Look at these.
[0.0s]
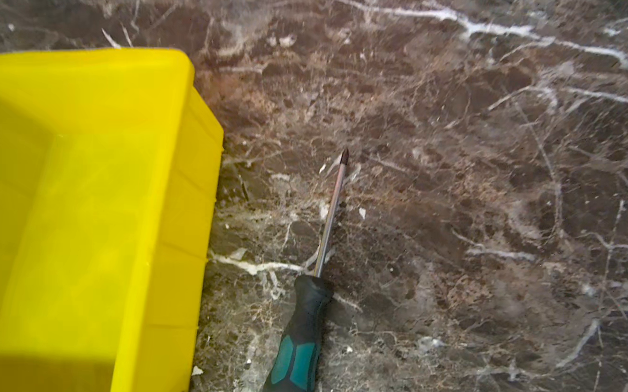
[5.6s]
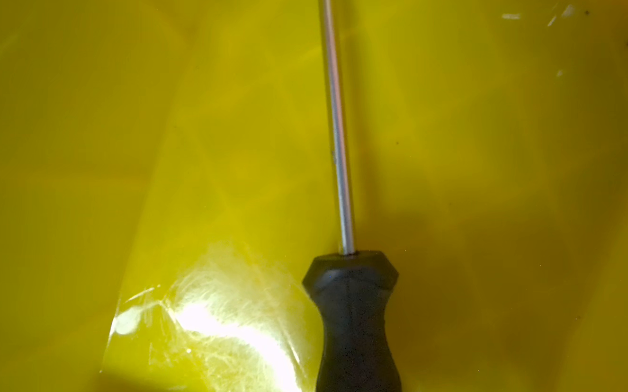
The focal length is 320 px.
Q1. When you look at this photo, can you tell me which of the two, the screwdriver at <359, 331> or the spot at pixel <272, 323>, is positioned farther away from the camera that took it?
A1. The spot at pixel <272, 323>

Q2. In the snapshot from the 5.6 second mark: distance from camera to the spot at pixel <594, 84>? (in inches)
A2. 3.8 in

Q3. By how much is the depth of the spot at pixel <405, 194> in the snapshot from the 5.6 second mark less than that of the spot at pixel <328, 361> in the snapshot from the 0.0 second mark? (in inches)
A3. 4.2 in

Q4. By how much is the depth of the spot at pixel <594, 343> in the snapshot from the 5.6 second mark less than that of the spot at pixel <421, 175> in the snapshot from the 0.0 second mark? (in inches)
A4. 6.1 in

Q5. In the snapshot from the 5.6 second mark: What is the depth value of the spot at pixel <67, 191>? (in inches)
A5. 3.4 in

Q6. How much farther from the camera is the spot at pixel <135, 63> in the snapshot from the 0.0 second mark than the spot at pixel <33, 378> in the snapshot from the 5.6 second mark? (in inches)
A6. 5.4 in

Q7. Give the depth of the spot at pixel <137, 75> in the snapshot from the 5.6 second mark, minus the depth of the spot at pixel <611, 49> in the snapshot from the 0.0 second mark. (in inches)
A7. -6.4 in

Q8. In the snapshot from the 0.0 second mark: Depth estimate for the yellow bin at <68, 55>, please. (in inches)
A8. 9.5 in

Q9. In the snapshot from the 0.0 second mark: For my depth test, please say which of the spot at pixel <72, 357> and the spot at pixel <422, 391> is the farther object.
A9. The spot at pixel <72, 357>

